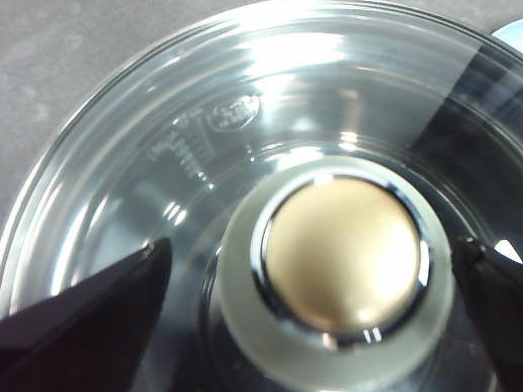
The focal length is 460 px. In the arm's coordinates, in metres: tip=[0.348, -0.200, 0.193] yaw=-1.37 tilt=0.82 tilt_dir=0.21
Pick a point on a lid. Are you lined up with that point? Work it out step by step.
Lid: at (382, 124)
Going straight down, the gripper lands at: (314, 250)
Error right in the picture: about 0.030 m
Error up in the picture: about 0.072 m
Picture right, in the arm's axes = (cos(yaw), sin(yaw)) = (cos(-1.37), sin(-1.37)) = (0.199, -0.980)
Picture up, in the arm's axes = (-sin(yaw), cos(yaw)) = (0.980, 0.199)
Move = error right * picture right + error up * picture up = 0.030 * (0.199, -0.980) + 0.072 * (0.980, 0.199) = (0.077, -0.015) m
Goal = tip + move = (0.348, -0.200) + (0.077, -0.015) = (0.425, -0.215) m
Distance to move = sqrt(0.077^2 + (-0.015)^2) = 0.078 m
Lined up (within 0.02 m)? 0.078 >= 0.02, so no
